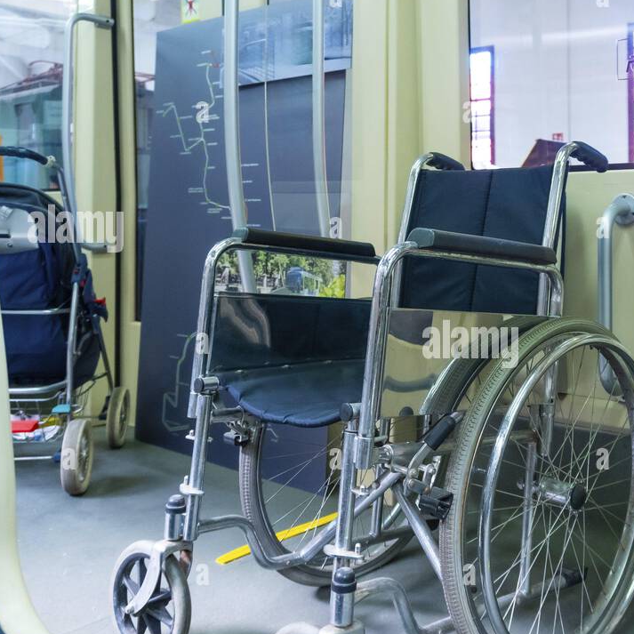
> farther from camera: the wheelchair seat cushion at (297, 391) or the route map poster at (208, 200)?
route map poster
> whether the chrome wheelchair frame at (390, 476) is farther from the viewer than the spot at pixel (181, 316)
No.
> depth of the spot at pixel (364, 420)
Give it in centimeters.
179.6
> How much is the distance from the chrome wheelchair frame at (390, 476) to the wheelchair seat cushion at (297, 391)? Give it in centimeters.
29.9
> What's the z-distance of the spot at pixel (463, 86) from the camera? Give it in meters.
2.757
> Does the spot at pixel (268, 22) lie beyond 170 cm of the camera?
Yes.
